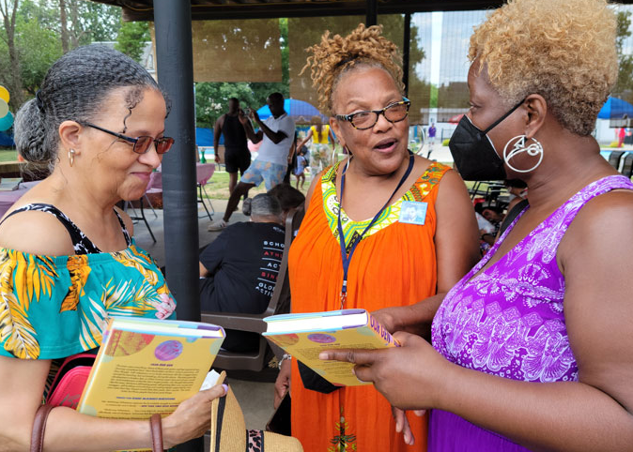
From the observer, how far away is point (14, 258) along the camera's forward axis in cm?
101

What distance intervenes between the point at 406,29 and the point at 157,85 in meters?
8.75

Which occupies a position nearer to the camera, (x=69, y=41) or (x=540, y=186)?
(x=540, y=186)

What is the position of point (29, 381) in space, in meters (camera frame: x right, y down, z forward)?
(-0.56, 0.30, 1.01)

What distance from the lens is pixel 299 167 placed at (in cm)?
1462

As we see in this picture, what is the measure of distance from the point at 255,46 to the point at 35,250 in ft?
32.7

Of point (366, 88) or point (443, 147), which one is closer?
point (366, 88)

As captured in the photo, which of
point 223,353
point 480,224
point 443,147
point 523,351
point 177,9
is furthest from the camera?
point 443,147

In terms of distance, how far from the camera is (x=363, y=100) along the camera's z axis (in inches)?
80.0

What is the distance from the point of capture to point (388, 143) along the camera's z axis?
2005 mm

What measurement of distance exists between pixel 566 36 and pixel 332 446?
1518 mm

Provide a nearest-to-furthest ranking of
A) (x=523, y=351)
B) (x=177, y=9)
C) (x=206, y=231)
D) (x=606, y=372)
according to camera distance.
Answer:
(x=606, y=372) < (x=523, y=351) < (x=177, y=9) < (x=206, y=231)

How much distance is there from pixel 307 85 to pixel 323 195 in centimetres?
841

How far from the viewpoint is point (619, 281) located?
34.6 inches

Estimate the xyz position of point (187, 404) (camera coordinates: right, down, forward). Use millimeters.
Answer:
(-265, 367, 1068)

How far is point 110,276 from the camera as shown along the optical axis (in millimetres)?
1193

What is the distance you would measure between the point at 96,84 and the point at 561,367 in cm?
116

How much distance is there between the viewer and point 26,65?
19.6 m

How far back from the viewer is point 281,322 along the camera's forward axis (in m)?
1.04

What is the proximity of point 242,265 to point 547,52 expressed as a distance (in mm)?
2563

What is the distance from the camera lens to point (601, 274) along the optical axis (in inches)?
35.7

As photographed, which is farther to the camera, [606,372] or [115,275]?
[115,275]

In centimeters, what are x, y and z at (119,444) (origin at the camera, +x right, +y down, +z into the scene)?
(-40, 44, 105)
